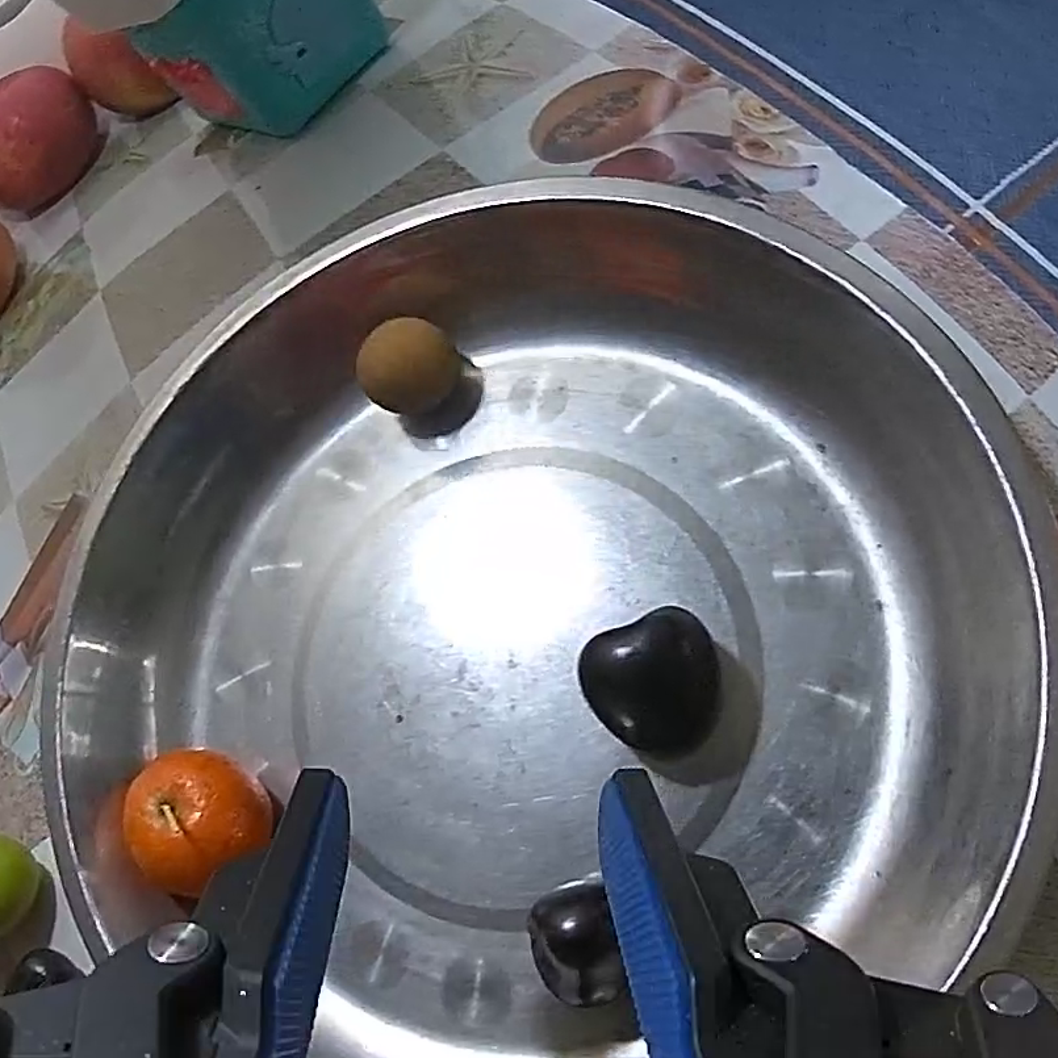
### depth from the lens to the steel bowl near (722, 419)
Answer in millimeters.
179 mm

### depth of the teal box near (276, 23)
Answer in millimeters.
228 mm

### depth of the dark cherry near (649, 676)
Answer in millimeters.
150 mm

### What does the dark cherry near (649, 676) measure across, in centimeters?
2.6 cm

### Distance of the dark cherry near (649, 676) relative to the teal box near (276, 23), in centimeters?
25.0 cm

